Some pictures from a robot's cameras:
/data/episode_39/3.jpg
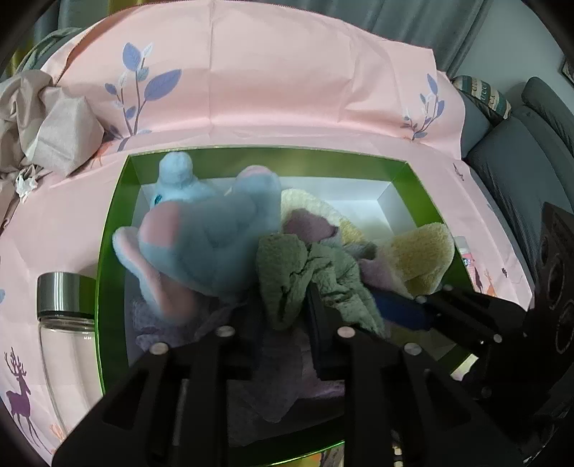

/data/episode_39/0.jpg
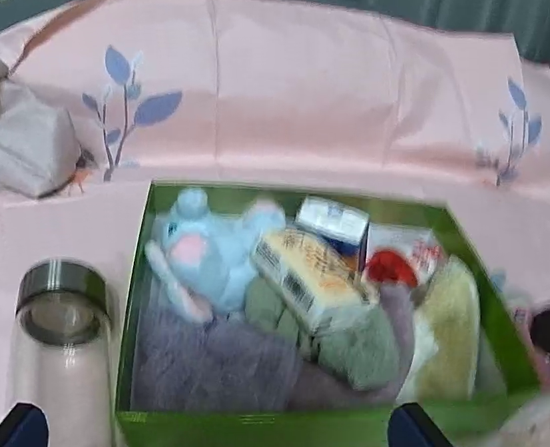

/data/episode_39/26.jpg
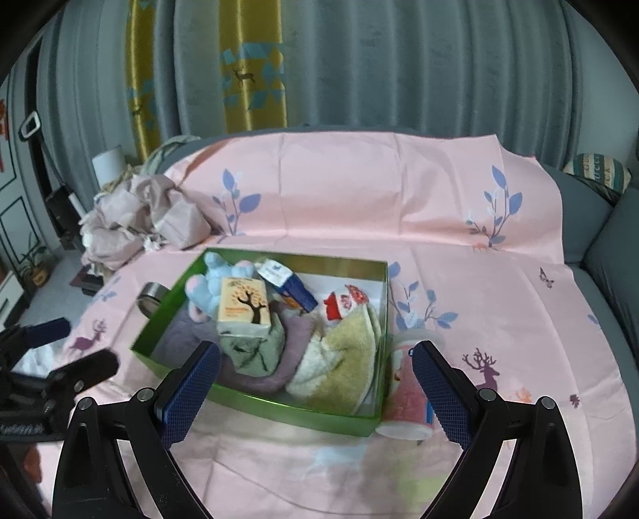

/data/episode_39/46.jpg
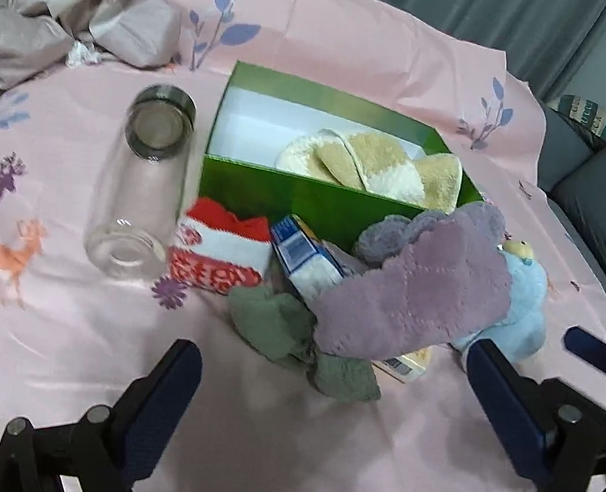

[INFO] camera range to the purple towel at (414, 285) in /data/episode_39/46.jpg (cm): 16.2
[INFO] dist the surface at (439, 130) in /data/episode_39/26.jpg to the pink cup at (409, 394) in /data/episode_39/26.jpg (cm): 93.2
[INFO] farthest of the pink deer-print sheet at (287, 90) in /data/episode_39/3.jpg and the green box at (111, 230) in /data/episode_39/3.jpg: pink deer-print sheet
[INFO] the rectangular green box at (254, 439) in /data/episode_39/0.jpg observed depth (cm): 19.2
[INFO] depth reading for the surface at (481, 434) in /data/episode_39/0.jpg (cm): 25.1
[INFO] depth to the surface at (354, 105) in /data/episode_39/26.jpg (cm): 73.5
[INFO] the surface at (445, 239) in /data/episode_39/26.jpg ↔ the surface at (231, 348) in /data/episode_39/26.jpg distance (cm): 45.7
